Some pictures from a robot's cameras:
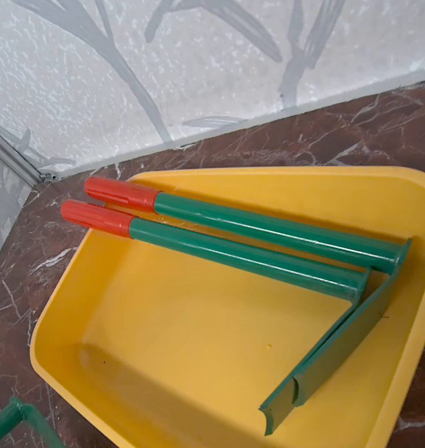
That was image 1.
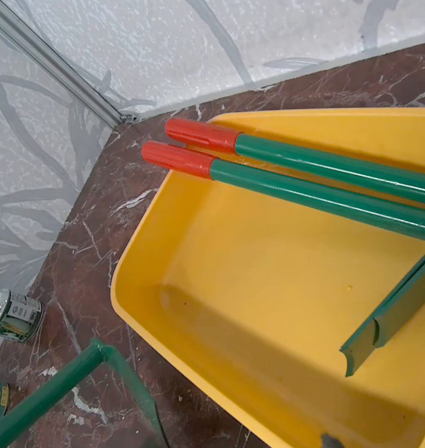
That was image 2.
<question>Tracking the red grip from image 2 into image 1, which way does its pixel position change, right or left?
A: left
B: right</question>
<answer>A: left</answer>
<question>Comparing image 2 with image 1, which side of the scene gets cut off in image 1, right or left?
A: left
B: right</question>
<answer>A: left</answer>
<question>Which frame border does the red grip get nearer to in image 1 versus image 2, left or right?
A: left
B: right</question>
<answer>A: left</answer>
